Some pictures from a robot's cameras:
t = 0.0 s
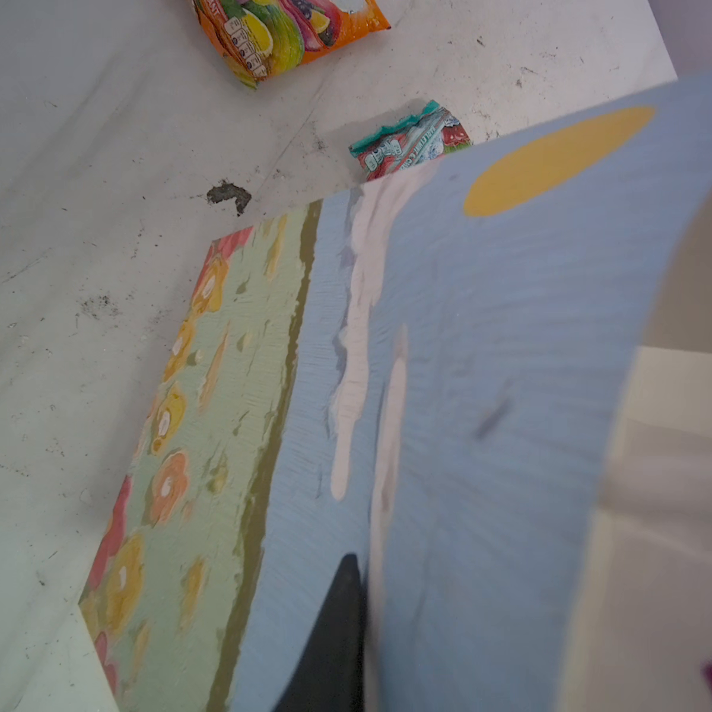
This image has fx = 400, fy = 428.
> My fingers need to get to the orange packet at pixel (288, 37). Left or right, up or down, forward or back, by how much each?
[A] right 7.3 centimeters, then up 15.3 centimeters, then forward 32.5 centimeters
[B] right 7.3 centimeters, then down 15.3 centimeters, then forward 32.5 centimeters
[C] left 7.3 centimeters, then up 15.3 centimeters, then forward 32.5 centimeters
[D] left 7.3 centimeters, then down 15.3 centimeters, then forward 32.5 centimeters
[C]
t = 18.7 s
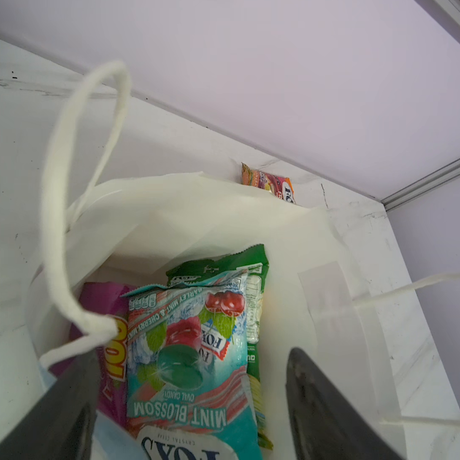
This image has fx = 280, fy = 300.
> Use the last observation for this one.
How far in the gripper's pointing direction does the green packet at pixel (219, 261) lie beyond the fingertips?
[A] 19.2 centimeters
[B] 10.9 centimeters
[A]
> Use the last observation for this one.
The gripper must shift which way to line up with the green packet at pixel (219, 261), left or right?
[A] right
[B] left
[A]
